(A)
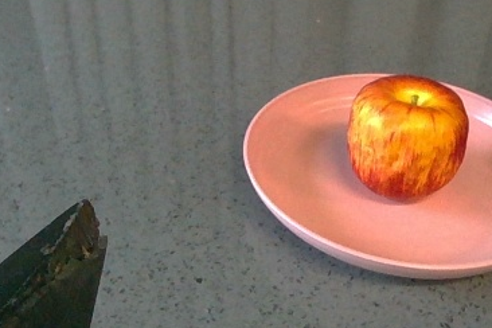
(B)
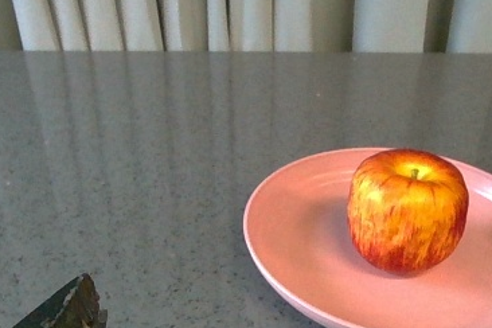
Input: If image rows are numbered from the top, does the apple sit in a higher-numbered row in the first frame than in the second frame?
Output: no
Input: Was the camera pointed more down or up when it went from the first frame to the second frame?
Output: up
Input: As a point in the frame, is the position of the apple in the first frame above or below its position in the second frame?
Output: above
